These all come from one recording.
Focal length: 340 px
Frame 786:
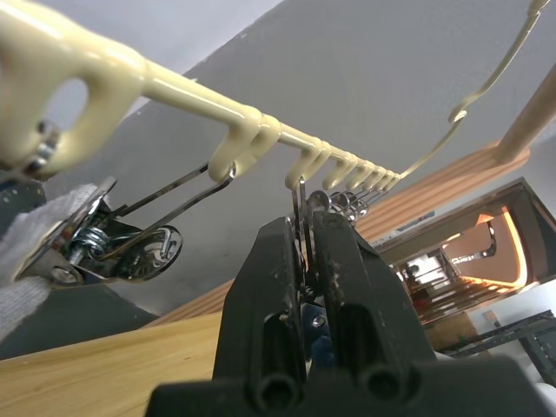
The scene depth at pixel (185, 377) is fifteen inches.
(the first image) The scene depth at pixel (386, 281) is three inches.
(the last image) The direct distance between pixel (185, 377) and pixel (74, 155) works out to fourteen inches.
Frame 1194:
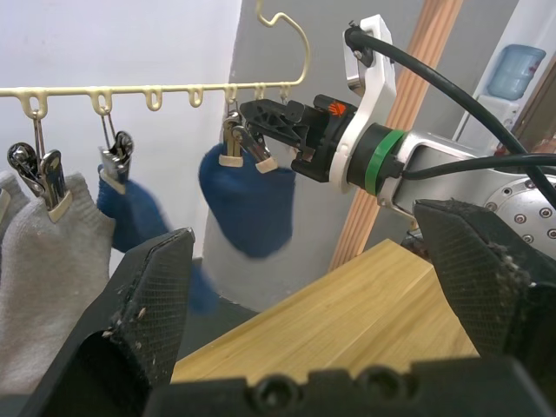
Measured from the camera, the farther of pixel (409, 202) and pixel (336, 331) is pixel (336, 331).
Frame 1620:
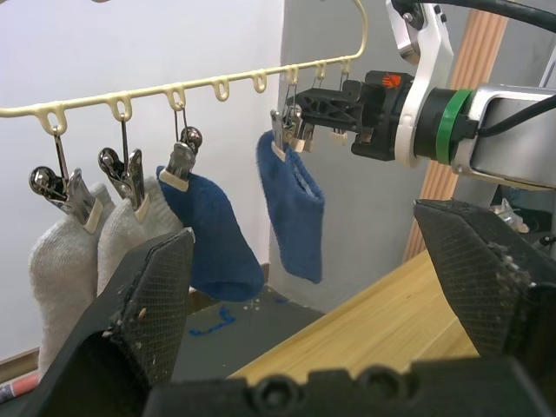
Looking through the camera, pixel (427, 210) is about four inches away.
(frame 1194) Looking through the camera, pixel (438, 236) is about four inches away.
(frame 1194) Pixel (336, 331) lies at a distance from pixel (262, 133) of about twelve inches.
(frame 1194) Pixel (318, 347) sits sixteen inches from the camera.
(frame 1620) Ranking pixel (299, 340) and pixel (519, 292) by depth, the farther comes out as pixel (299, 340).
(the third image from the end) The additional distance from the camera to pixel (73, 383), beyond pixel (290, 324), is eight inches.
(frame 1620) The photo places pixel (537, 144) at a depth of seven inches.
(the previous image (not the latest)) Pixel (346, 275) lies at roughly twenty-one inches from the camera.
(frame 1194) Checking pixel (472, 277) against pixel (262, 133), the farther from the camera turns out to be pixel (262, 133).
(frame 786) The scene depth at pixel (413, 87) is twenty-seven inches.
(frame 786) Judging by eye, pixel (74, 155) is three inches from the camera.
